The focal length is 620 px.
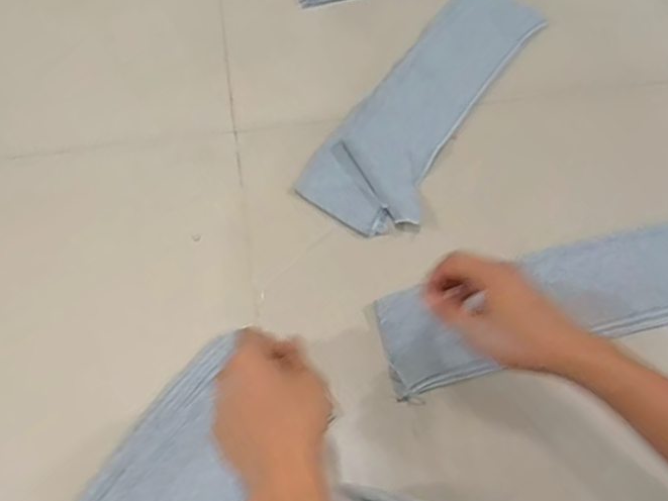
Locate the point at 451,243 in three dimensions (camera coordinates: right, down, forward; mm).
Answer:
(128, -7, 664)

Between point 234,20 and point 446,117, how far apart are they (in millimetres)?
305

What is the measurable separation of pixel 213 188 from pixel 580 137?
0.448 metres

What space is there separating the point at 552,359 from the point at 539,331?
2.3cm

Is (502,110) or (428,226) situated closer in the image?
(428,226)

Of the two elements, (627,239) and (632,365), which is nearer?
(632,365)

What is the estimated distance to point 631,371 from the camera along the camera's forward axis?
42.1 cm

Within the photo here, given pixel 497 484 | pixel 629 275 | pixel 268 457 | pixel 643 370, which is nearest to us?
pixel 268 457

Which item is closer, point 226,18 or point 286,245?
point 286,245

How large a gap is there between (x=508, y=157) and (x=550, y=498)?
0.403 meters

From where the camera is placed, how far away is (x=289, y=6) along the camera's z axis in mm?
825

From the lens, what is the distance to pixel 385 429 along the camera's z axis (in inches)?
22.08

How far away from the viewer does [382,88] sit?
2.414ft

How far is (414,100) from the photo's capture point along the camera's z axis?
733 millimetres

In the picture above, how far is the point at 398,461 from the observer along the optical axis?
0.547 meters

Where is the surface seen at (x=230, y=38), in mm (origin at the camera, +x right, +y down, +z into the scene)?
(-129, -267, 799)

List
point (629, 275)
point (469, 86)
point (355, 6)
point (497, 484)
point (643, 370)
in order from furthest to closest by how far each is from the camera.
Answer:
point (355, 6)
point (469, 86)
point (629, 275)
point (497, 484)
point (643, 370)

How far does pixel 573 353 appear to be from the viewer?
0.445 m

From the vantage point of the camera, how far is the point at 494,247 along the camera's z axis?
686 mm

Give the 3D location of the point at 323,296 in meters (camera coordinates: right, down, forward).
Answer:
(-0.010, 0.047, 0.624)

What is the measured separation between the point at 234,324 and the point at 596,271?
1.229ft

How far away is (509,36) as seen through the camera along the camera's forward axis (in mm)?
771

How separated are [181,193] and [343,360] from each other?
25.6 cm
